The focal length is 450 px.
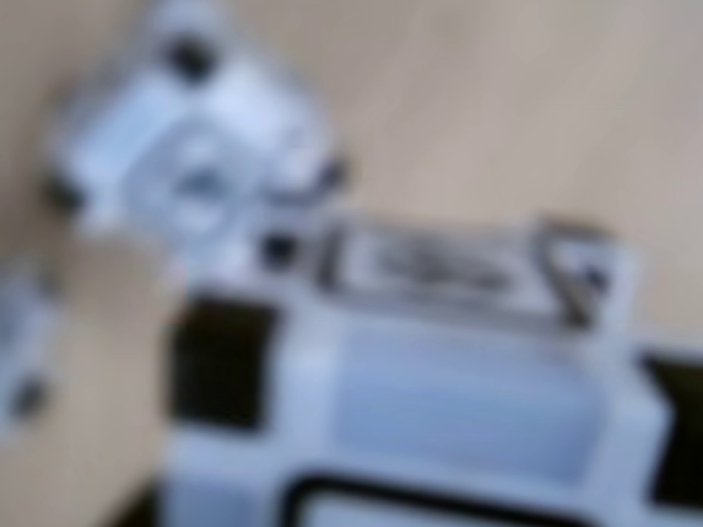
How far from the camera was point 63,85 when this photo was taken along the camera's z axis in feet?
0.535

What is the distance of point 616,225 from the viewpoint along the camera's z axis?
17.6 cm

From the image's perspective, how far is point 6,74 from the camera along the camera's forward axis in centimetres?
16.2

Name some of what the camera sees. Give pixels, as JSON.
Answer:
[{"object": "held cube", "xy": [453, 458]}]

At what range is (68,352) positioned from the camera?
20.5cm

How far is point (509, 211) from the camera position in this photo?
0.576 ft

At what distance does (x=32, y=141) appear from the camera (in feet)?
0.561

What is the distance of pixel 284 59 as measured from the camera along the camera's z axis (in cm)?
15.8

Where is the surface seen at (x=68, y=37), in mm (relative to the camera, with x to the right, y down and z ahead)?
(-110, -88, 157)

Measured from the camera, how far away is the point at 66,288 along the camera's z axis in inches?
7.61
